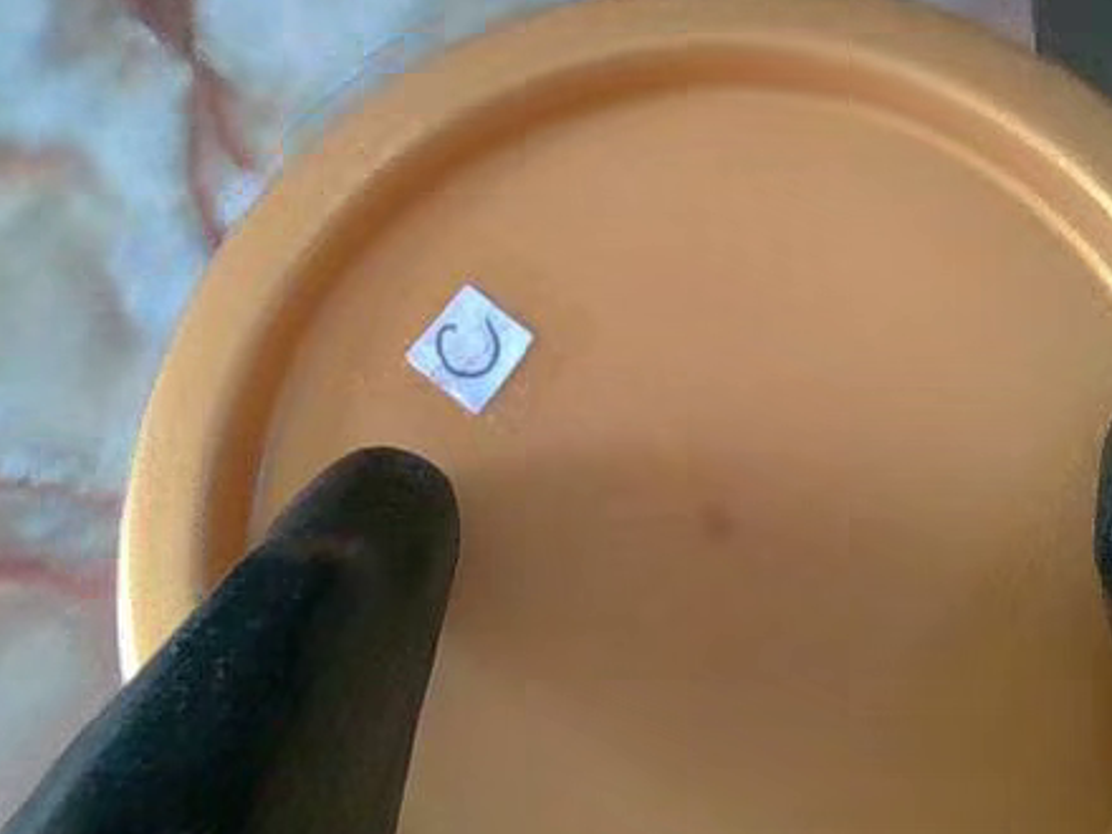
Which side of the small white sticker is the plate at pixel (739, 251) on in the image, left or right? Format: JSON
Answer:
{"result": "right"}
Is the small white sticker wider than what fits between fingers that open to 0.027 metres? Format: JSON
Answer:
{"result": false}
